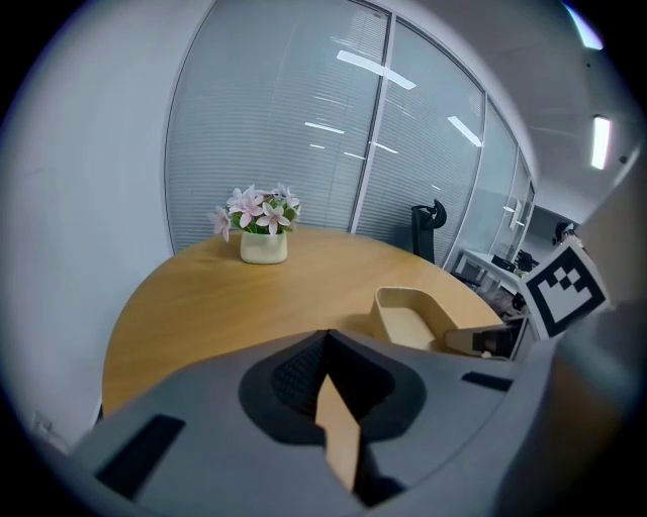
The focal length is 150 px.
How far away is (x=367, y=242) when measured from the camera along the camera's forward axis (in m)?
0.715

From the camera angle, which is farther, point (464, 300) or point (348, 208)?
point (348, 208)

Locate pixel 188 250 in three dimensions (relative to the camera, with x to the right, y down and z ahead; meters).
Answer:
(-0.381, -0.025, 0.343)

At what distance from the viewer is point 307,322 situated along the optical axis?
8.95 inches

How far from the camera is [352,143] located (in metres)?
0.662

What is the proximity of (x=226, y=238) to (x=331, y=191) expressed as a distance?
24.91 inches

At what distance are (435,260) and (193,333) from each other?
5.196 ft

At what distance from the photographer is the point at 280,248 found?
1.211ft

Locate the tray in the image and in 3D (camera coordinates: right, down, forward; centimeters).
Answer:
(410, 314), at (14.4, 9.2, 22.9)

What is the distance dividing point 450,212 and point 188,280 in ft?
5.111

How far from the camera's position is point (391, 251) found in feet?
2.147

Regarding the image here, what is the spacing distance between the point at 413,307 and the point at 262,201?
360 mm

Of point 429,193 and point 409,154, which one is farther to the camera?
point 429,193

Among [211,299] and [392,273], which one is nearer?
[211,299]

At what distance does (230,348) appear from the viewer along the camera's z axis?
158mm

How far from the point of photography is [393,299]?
0.230 metres

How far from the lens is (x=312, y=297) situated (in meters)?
0.285

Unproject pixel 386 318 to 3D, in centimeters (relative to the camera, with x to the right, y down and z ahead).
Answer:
(9.4, 9.0, 21.5)
